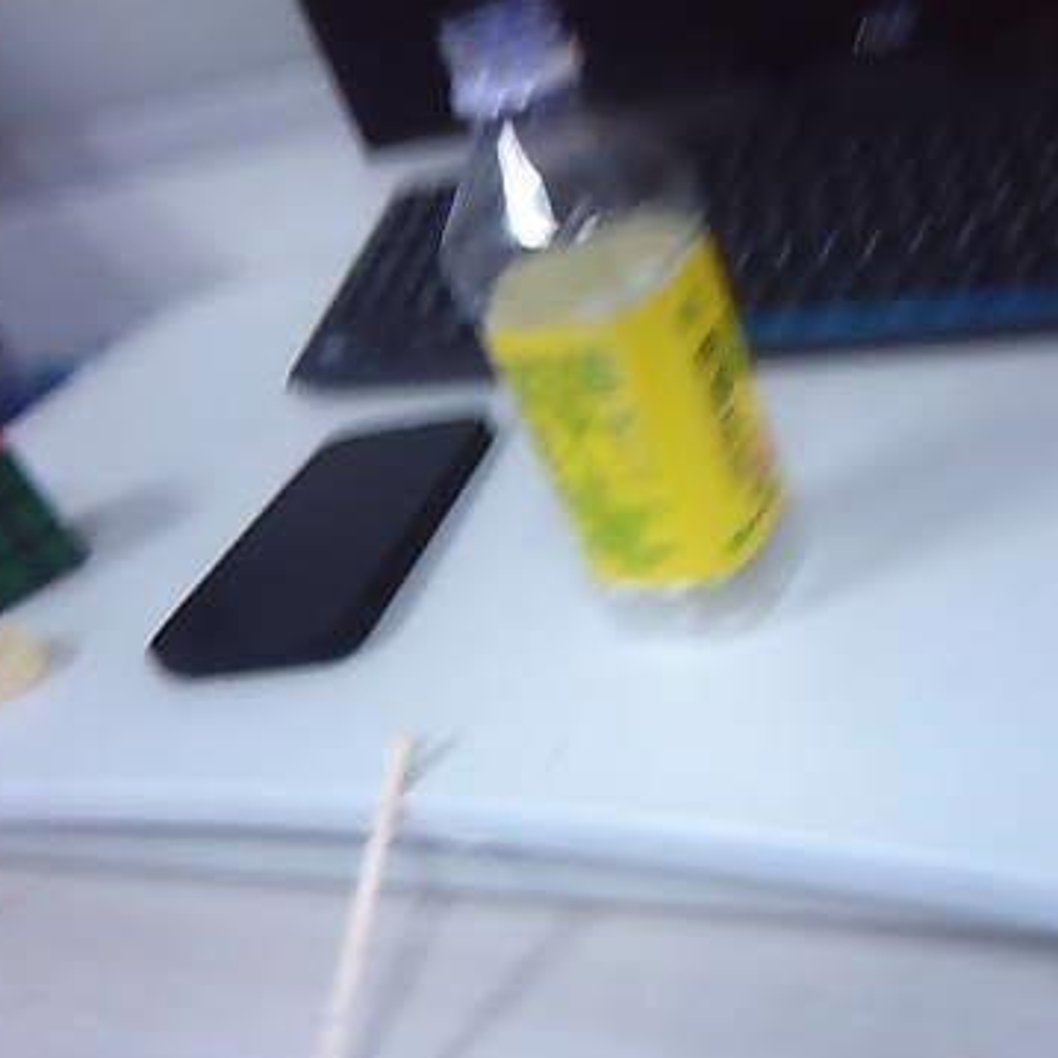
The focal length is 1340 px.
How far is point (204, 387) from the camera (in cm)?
70.6
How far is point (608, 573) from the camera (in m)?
0.387
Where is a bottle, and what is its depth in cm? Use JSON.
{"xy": [582, 260], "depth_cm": 32.7}
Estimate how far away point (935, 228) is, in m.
0.511
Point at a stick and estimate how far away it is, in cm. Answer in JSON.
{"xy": [340, 1024], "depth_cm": 39.2}
